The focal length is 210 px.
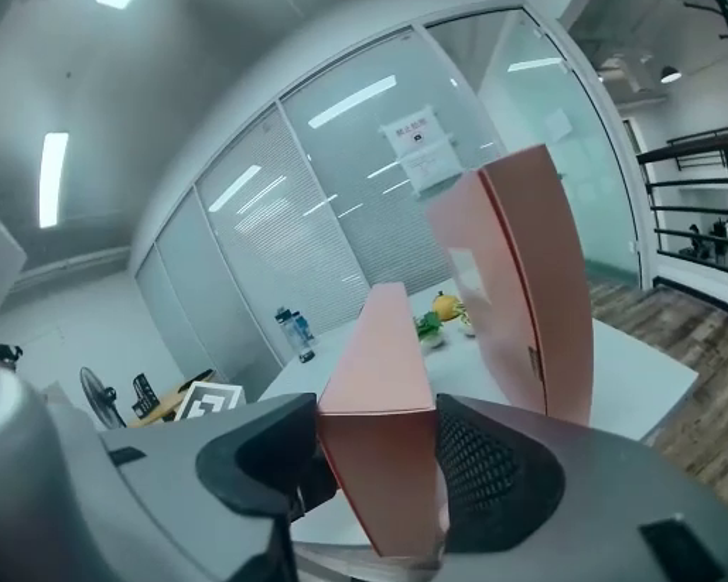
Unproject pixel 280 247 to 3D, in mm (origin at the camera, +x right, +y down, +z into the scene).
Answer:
(-628, -323, 1534)

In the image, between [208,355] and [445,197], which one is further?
[208,355]

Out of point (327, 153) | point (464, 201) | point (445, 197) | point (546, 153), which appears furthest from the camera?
point (327, 153)

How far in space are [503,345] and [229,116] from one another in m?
2.267

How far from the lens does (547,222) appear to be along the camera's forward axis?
0.114m

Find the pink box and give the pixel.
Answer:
(380,496)

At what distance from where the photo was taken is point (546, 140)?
1367mm

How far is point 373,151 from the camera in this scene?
1.181 metres

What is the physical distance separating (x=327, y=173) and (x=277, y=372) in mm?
1807

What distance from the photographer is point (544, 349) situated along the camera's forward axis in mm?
134

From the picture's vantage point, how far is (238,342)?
198.1cm

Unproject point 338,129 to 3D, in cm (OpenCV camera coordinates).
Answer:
(-17.3, -104.8, 118.3)

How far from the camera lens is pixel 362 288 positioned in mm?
1456

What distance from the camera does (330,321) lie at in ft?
5.247

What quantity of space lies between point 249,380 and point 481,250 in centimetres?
260.8

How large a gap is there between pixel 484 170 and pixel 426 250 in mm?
1229

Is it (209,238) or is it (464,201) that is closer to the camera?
(464,201)

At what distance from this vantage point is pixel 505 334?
0.198 meters
